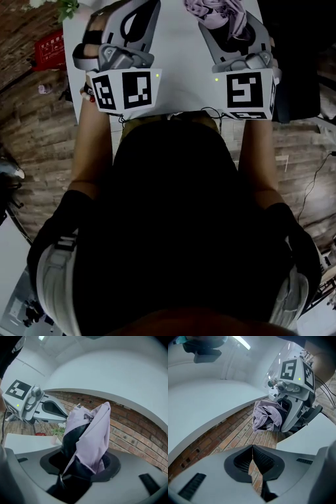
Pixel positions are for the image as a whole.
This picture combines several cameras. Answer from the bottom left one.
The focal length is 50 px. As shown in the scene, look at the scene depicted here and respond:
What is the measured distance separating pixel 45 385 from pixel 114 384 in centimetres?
216.3

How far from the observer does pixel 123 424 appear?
364mm

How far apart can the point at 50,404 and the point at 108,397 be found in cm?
42.3

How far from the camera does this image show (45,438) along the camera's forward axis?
1.498 ft

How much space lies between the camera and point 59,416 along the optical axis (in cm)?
13.5

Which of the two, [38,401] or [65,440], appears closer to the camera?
[65,440]

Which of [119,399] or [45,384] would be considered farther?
[45,384]

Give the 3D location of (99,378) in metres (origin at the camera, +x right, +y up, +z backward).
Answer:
(0.156, 0.391, -0.388)

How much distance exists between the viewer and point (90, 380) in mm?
430

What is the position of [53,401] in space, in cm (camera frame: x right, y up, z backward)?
(-9.7, 5.8, -13.4)

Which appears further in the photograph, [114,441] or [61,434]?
[61,434]

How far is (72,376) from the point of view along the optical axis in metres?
0.598

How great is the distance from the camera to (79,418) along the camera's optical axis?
76mm

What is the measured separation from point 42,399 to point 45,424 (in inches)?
39.55

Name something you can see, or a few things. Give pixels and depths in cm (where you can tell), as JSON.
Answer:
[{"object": "folded umbrella", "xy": [88, 437]}, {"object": "small potted plant", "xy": [57, 431], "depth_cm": 46.9}]

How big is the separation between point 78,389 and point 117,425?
531 millimetres

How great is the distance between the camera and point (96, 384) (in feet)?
1.273

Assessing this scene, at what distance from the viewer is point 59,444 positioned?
0.532 meters
